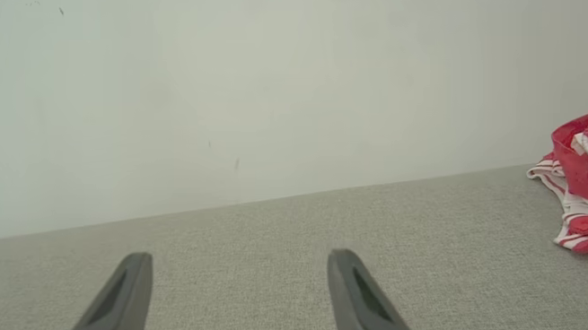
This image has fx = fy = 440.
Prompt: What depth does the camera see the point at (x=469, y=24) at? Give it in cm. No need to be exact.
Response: 61cm, roughly.

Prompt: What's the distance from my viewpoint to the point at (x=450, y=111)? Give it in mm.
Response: Roughly 637mm from the viewpoint.

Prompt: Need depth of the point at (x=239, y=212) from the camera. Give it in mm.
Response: The camera is 454mm from the point at (x=239, y=212).

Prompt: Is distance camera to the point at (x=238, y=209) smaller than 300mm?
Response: No.

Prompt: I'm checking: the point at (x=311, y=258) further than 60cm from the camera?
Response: No.

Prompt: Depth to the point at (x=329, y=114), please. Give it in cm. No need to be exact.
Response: Estimated at 64cm.

